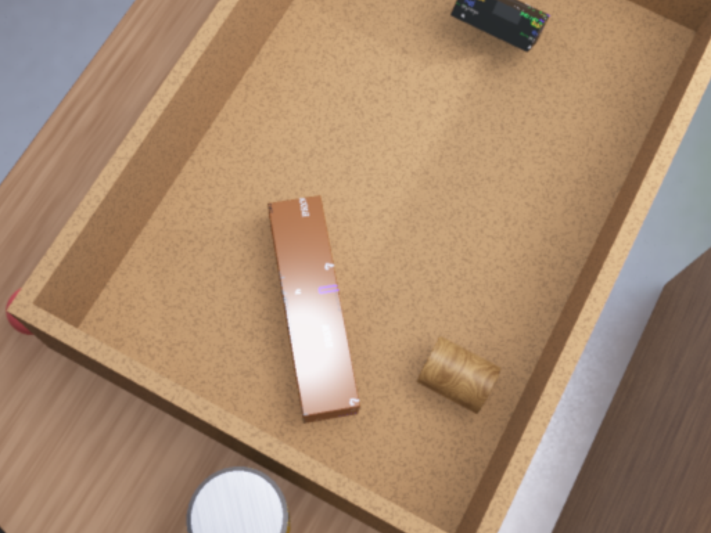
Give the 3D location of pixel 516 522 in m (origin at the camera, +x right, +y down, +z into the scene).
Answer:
(0.256, 0.408, 1.473)

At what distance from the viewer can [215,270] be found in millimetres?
840

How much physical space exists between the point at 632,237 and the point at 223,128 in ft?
1.28

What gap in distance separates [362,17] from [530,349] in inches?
14.63

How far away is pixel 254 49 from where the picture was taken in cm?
89.5

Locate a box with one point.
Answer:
(313,310)

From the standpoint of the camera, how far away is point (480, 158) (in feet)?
2.92

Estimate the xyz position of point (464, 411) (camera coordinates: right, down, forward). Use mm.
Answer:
(96, 127, 810)

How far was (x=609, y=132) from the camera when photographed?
90.4 cm

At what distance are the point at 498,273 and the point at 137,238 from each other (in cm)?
33.2

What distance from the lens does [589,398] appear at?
5.064 ft

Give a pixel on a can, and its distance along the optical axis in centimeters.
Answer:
[239, 519], 66.9 centimeters

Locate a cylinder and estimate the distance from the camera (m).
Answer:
[459,375], 0.775 m

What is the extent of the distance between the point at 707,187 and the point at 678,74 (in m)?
0.83

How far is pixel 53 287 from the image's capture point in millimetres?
724

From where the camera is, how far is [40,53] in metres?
1.70

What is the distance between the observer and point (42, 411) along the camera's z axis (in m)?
0.80

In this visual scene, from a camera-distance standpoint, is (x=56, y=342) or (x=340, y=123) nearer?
(x=56, y=342)
